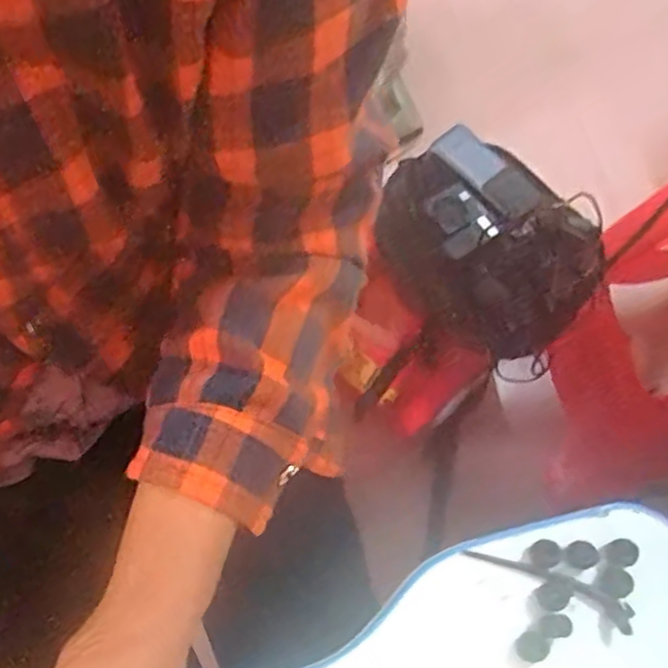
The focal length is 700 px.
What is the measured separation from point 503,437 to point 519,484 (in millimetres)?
77

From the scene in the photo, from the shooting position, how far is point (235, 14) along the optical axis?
257 millimetres

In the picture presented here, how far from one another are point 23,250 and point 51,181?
3.7 cm

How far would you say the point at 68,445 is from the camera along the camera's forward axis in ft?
1.364

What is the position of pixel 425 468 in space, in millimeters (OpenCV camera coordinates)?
(147, 238, 1227)

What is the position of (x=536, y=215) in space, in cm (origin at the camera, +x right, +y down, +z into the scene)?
(20.6, -11.7, 84.4)

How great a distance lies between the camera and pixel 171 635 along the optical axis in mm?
256

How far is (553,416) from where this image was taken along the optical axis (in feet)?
3.636

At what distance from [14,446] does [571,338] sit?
85.3cm

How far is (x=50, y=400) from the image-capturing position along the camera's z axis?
0.390m

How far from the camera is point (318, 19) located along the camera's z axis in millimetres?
275

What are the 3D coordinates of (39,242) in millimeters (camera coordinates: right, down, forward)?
(-130, -39, 301)

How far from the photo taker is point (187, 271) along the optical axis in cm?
36.4

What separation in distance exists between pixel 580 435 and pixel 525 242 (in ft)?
1.230

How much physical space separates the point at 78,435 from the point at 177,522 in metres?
0.152

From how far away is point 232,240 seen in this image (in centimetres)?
34.3

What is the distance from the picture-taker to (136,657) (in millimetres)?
244
